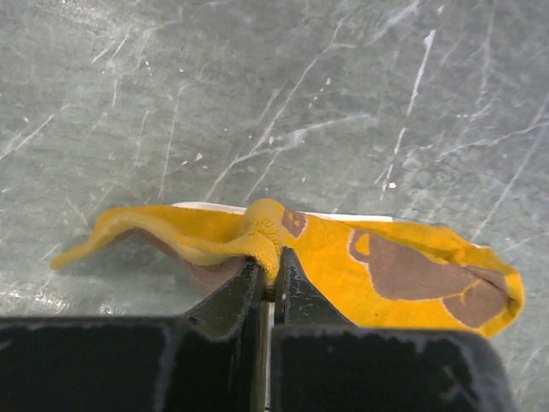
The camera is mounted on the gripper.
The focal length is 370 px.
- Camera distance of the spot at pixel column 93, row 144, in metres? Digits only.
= 0.293
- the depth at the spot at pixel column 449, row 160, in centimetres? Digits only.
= 41.9
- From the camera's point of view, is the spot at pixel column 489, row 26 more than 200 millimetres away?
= Yes
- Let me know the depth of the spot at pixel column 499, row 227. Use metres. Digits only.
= 0.459
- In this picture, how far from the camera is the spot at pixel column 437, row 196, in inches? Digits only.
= 16.4
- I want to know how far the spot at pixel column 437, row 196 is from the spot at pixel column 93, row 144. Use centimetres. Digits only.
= 35.3
